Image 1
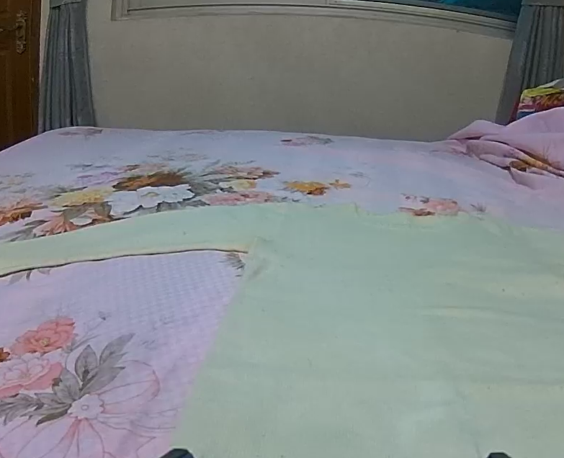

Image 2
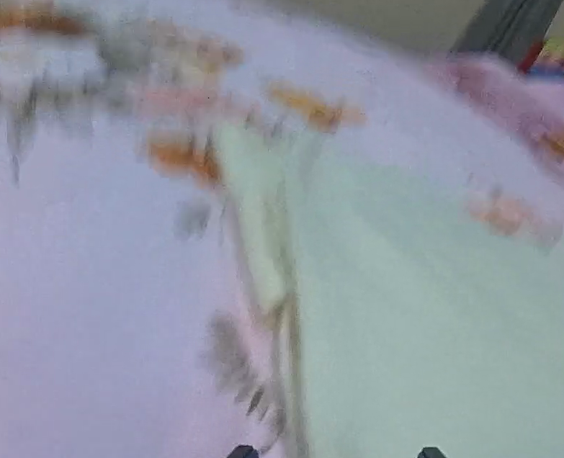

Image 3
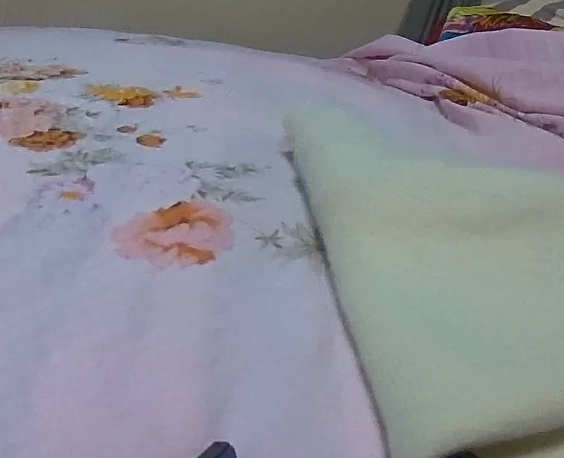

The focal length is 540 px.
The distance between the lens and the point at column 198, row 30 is 162.7cm.
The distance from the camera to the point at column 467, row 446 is 12.7cm.
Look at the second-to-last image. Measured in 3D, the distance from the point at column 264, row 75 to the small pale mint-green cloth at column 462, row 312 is 30.4cm.
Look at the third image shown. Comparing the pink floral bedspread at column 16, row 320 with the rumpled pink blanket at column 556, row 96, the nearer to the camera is the pink floral bedspread.
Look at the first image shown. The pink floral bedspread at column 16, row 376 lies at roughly 35.1cm from the camera.
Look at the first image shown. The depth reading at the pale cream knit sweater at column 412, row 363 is 37.9cm.
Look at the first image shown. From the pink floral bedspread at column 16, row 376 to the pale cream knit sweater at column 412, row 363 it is 29.6cm.
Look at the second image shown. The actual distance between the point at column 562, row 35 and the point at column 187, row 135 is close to 179.0cm.
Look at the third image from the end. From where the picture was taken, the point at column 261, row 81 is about 206.2cm away.
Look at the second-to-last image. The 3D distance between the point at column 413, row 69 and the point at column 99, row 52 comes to 61.2cm.
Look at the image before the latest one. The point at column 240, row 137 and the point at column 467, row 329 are 18.6cm apart.
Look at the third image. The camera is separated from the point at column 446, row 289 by 18.9cm.
